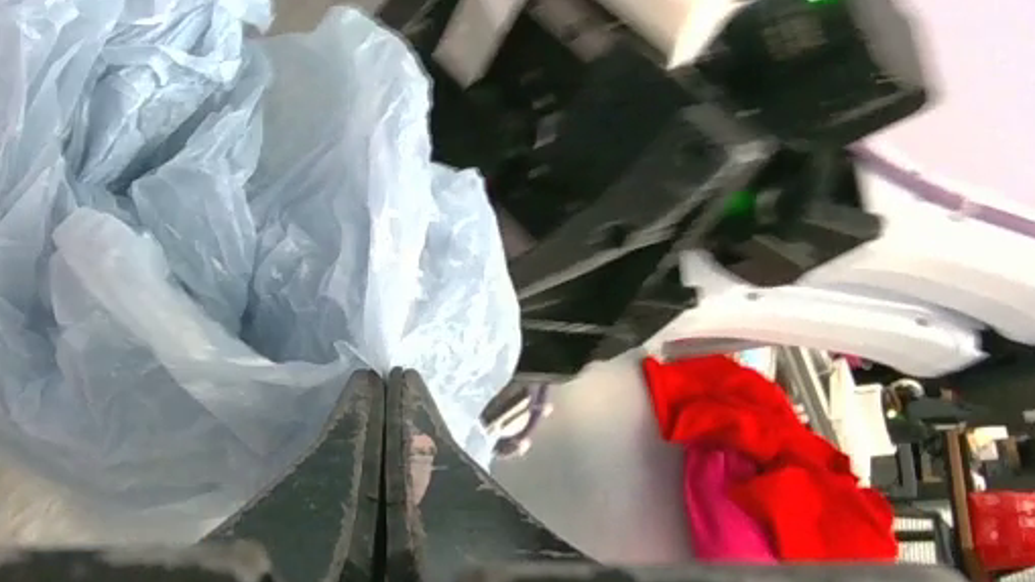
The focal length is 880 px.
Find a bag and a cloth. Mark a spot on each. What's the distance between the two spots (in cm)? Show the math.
Bag: pixel (1019, 526), depth ≈ 273.6 cm
Cloth: pixel (720, 405), depth ≈ 84.4 cm
Difference in the image plane ≈ 177.7 cm
Depth difference = 273.6 - 84.4 = 189.2 cm
Straight-line distance = √(difference in the image plane² + depth difference²) = √(177.7² + 189.2²) = 259.6 cm
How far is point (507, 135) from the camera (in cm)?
31.0
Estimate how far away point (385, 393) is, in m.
0.130
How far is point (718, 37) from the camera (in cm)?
32.2
